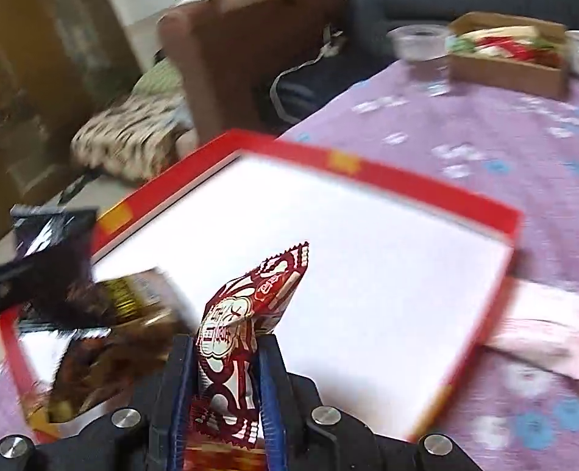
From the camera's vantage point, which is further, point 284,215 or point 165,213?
point 165,213

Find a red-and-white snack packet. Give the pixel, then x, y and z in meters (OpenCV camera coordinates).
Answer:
(242,312), at (-0.014, 0.024, 0.114)

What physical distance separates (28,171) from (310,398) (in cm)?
313.3

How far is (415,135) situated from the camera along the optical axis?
1.111ft

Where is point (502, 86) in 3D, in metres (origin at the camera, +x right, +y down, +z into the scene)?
(0.281, -0.187, 0.397)

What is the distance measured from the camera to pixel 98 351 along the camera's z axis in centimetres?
14.7

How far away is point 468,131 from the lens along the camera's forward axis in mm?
328

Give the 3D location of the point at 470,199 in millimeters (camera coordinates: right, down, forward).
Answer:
(118, -24, 222)

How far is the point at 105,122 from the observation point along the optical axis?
2.196m

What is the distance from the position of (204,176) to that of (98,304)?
19.5 cm

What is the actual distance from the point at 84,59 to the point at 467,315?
330.1cm

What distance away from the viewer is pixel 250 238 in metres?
0.261

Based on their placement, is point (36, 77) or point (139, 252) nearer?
point (139, 252)

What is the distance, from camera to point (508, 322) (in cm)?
16.4

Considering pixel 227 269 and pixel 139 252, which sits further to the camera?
pixel 139 252

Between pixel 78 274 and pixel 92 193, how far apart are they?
2577 mm

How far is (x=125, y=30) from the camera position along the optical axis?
272.7cm

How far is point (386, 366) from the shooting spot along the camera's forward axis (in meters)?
0.170
